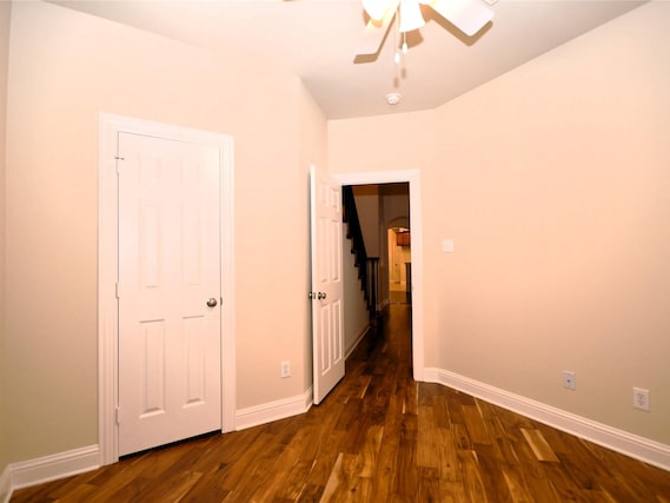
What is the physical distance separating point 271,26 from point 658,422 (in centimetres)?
344

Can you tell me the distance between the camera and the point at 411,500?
5.09ft

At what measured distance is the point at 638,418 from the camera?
6.02 feet

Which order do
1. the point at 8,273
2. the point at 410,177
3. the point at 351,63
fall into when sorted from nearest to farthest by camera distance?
1. the point at 8,273
2. the point at 351,63
3. the point at 410,177

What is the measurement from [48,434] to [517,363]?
3193mm

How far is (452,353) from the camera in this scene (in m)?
2.99

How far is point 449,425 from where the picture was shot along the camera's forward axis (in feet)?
7.40

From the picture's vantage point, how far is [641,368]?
183 centimetres

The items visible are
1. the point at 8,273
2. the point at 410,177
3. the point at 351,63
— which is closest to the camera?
the point at 8,273

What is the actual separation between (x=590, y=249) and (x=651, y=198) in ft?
1.43

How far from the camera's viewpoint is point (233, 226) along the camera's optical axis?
2381mm

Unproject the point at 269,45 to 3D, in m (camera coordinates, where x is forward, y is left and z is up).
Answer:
(2.25, 0.47, 1.48)

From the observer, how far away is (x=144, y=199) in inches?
82.9

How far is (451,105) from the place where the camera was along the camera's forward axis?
2989mm

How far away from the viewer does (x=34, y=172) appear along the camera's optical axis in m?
1.85

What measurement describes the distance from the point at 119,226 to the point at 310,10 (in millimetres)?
1799

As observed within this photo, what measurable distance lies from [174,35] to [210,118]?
21.5 inches

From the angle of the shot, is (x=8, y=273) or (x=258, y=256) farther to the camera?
(x=258, y=256)

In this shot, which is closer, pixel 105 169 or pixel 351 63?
pixel 105 169

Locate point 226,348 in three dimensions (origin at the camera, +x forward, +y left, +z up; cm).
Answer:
(233, 79, -71)

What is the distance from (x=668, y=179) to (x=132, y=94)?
334cm

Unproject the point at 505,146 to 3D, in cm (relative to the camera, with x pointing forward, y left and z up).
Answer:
(255, -145, 89)
